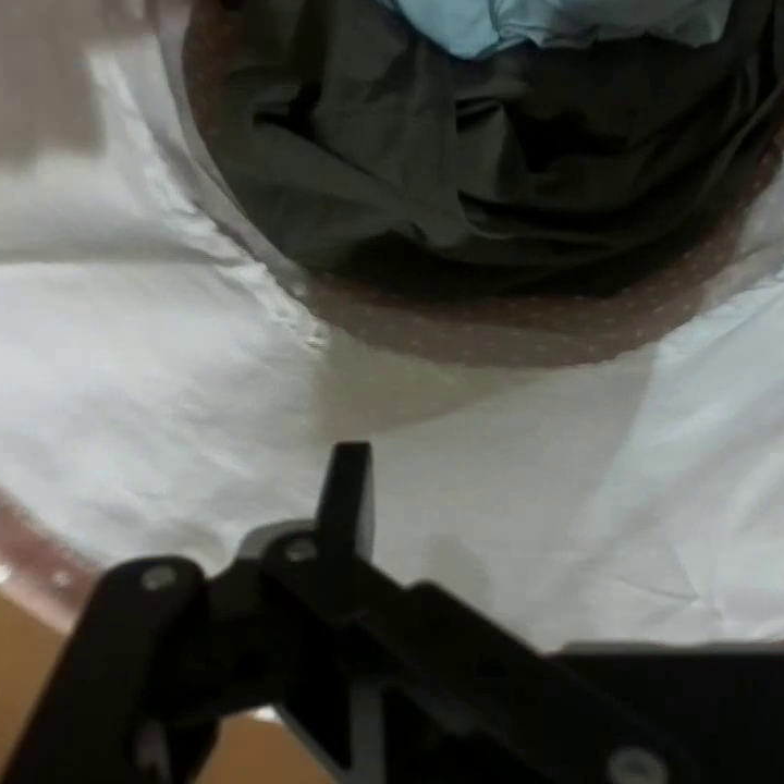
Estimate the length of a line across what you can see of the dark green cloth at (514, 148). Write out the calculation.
Real span ≈ 27.7 cm
Edge pixels: (211, 148), (764, 148)
Span in pixels = 764 - 211 = 553 px
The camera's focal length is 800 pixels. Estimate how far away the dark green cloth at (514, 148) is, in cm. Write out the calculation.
Depth = focal length × real span / span in pixels = 800 × 27.7 / 553 = 40.1 cm
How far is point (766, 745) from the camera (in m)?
0.082
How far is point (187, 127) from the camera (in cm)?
36.8
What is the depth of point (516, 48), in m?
0.385
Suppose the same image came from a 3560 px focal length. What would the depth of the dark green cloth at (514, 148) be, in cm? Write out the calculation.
Depth = focal length × real span / span in pixels = 3560 × 27.7 / 553 = 178.3 cm
